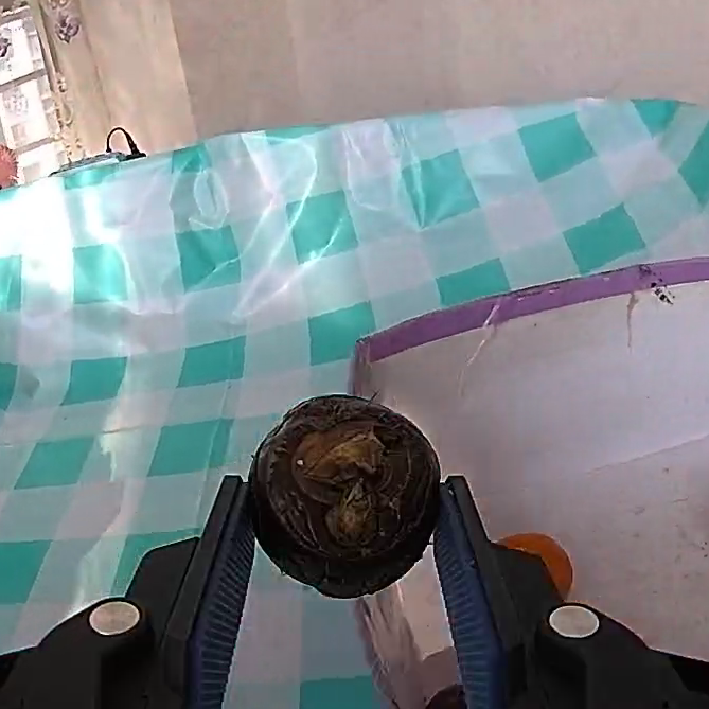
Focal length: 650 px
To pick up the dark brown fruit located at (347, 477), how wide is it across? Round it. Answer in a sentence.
The physical width of the dark brown fruit located at (347, 477) comes out to 0.03 m.
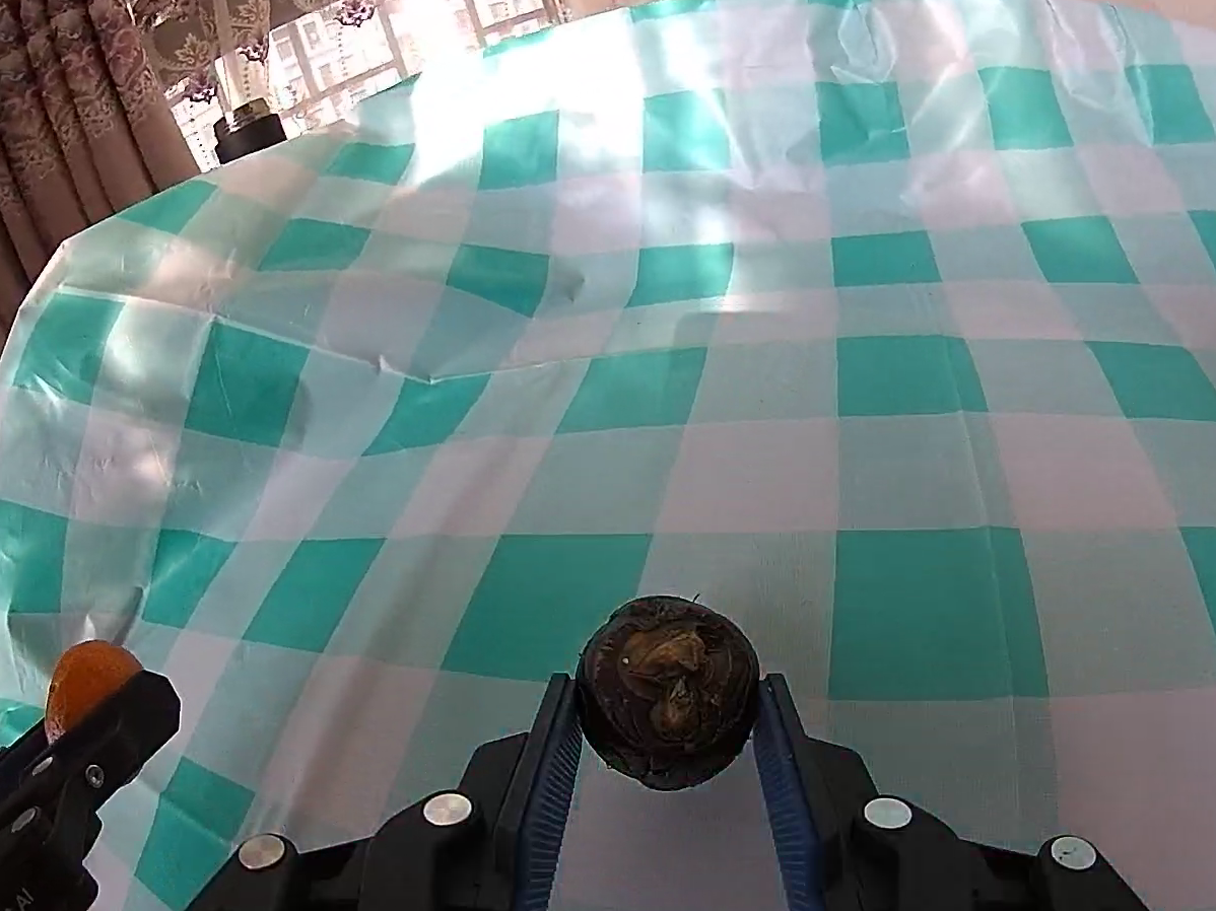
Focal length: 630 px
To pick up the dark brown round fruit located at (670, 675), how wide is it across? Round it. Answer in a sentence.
The physical width of the dark brown round fruit located at (670, 675) comes out to 0.03 m.
